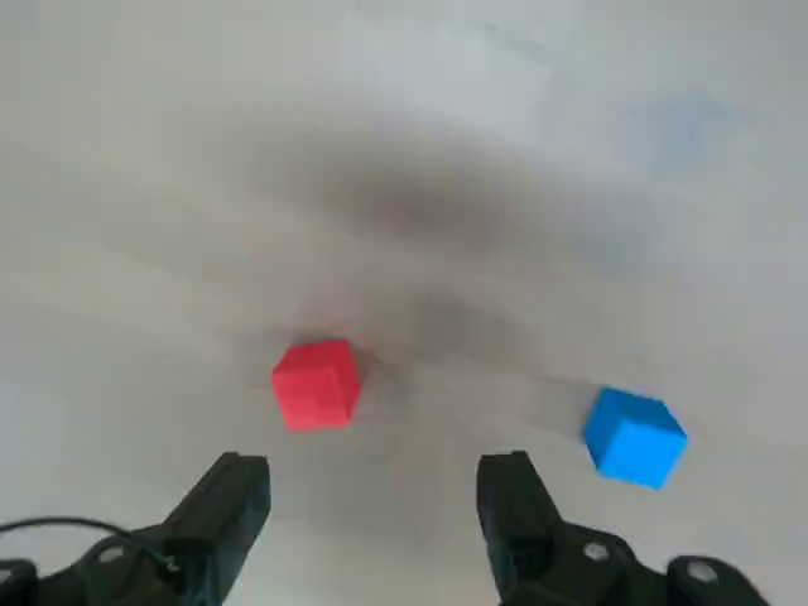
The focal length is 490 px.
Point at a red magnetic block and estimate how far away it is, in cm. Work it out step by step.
Location: (317, 381)
Edges: (273, 391), (359, 379)
Size in pixels = √((359 − 273)² + (391 − 379)²) = 87 px
Physical size ≈ 4.8 cm
Distance from the camera = focal length × physical size / size in pixels = 490 × 4.8 / 87 = 27.0 cm
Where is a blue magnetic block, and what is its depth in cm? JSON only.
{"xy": [635, 438], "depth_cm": 24.7}
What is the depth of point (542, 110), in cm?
22.2
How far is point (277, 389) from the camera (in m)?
0.255
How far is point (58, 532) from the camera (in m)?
0.354
